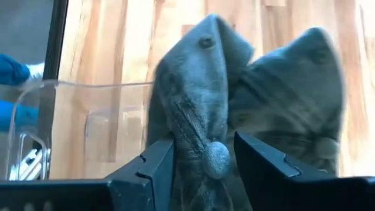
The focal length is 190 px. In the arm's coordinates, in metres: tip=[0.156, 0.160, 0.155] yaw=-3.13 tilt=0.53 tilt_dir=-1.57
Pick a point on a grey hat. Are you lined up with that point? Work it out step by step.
Grey hat: at (246, 100)
Going straight down, the gripper lands at: (209, 138)
Gap right in the picture ≈ 0.029 m
Gap up in the picture ≈ 0.027 m
Picture right, in the arm's axes = (cos(yaw), sin(yaw)) = (cos(-3.13), sin(-3.13)) = (-1.000, -0.012)
Picture up, in the arm's axes = (-sin(yaw), cos(yaw)) = (0.012, -1.000)
Move = gap right × picture right + gap up × picture up = 0.029 × (-1.000, -0.012) + 0.027 × (0.012, -1.000) = (-0.029, -0.027) m
Goal = tip + move = (0.156, 0.160) + (-0.029, -0.027) = (0.127, 0.133) m
Length of the move = √((-0.029)² + (-0.027)²) = 0.040 m
Lined up (within 0.02 m)? 0.040 ≥ 0.02, so no
